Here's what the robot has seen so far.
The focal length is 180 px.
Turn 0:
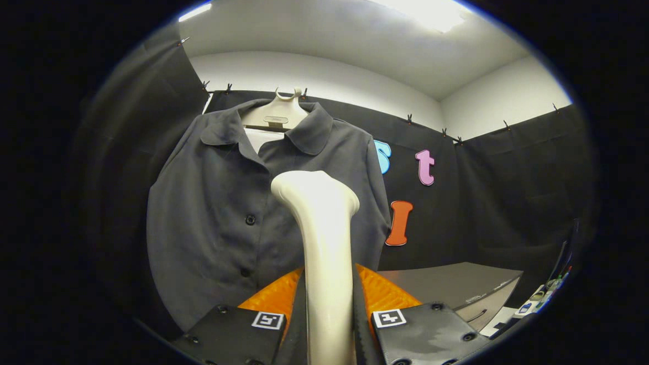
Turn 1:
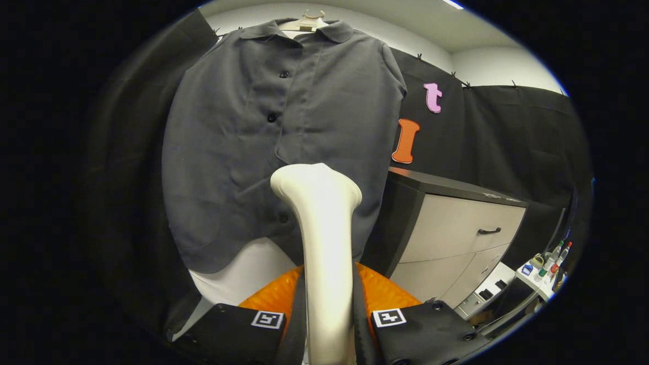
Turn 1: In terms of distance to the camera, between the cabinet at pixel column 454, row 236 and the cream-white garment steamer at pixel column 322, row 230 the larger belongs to the cabinet.
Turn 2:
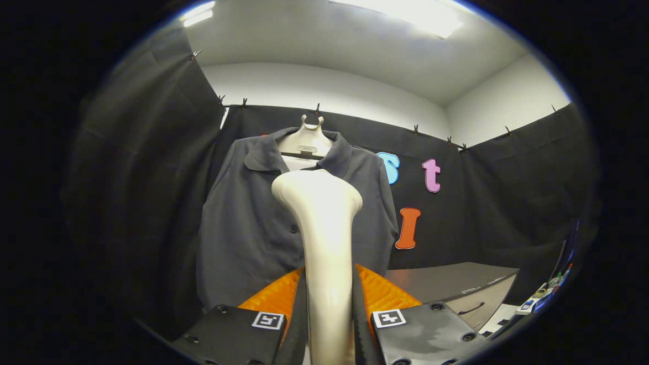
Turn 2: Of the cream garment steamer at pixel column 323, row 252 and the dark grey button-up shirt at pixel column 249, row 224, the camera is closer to the cream garment steamer.
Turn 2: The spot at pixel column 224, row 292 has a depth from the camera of 27.2cm.
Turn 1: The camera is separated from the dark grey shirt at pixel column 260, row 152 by 28.1cm.
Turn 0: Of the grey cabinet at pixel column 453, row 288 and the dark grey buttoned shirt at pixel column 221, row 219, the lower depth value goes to the dark grey buttoned shirt.
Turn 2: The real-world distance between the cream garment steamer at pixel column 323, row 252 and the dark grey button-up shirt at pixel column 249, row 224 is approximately 30.0cm.
